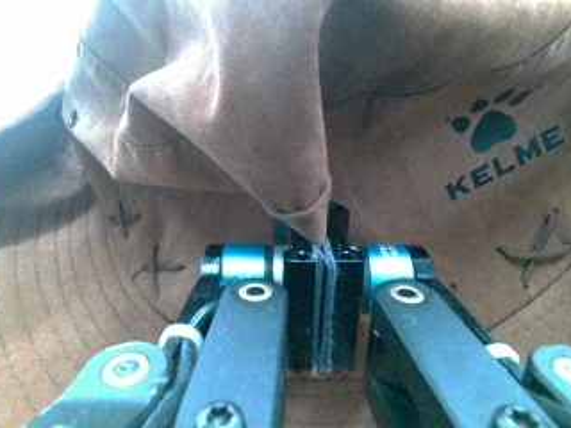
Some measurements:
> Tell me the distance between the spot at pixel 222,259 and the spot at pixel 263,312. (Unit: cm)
2.3 centimeters.
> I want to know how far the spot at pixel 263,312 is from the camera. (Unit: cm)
7.0 centimeters.
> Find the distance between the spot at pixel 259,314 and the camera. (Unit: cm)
7.0 centimeters.
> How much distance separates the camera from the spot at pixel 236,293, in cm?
7.5 centimeters.
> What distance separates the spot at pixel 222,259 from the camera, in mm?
89 millimeters.
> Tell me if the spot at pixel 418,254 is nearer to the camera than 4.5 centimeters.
No.
